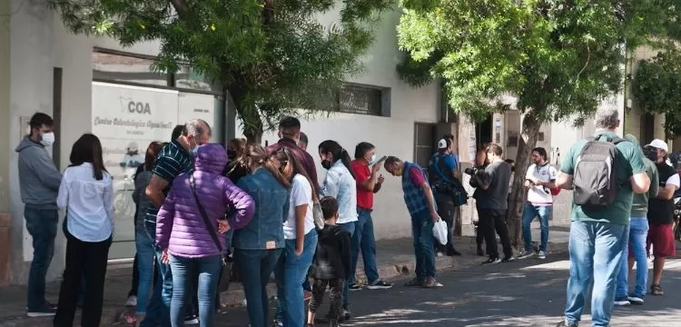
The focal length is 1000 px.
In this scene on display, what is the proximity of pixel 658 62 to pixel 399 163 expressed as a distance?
55.7ft

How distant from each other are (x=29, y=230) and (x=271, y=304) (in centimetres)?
270

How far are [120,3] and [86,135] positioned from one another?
183 cm

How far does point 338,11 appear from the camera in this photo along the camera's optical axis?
1633 cm

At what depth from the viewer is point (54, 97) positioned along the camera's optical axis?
11.8 metres

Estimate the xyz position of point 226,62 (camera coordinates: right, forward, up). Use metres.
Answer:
(-1.17, 10.24, 1.04)

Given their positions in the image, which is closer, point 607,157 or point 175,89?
point 607,157

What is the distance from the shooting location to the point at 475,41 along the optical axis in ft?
50.2

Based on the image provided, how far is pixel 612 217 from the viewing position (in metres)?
8.27

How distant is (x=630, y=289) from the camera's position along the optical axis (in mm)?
11812

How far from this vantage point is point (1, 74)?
1108 cm

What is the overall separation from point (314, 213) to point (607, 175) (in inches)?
96.4

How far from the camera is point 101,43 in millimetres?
12422

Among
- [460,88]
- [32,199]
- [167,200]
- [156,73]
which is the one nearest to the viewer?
[167,200]

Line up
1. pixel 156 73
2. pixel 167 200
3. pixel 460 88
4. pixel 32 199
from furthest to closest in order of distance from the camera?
pixel 460 88 → pixel 156 73 → pixel 32 199 → pixel 167 200

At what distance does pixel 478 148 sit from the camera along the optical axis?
20.4 metres

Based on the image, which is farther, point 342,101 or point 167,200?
point 342,101

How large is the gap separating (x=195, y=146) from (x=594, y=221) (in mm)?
3371

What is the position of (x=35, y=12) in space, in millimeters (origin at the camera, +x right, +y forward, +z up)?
(-3494, 11414, 1734)

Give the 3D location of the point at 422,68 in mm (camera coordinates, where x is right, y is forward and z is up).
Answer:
(1490, 18047, 1721)

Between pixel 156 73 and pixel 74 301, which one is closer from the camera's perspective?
pixel 74 301

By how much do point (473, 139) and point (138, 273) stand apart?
36.7 feet

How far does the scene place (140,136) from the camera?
1341 centimetres
